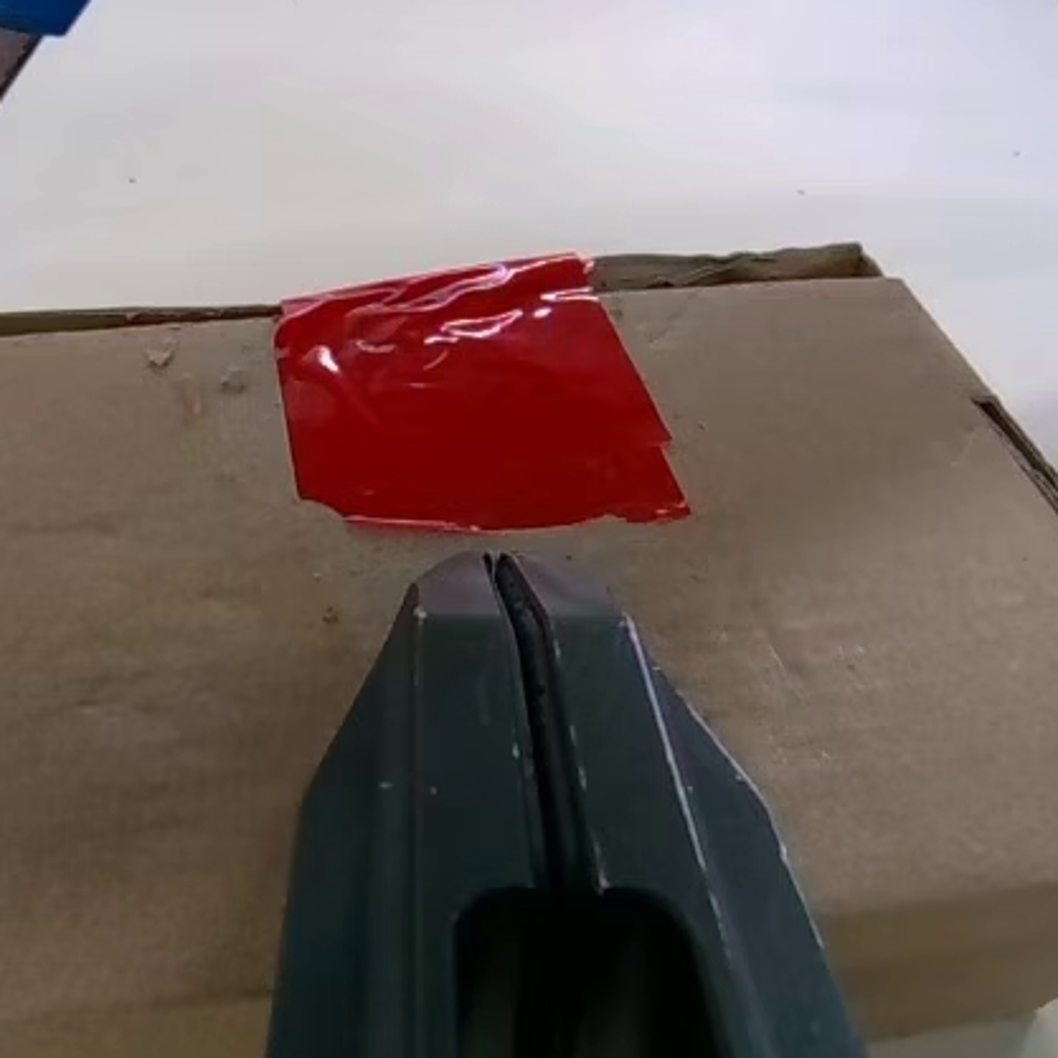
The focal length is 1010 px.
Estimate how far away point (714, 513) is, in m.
0.116
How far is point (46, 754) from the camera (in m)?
0.093
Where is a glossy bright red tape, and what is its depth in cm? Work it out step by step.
Pixel: (465, 397)
Endpoints: (290, 427), (643, 383)
Apparent span = √((643 - 290)² + (427 - 383)²) = 356 px
True span ≈ 4.5 cm
Depth = focal length × true span / apparent span = 1010 × 4.5 / 356 = 12.8 cm
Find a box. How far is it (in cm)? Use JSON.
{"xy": [87, 643], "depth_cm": 10.2}
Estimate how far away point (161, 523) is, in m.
0.112
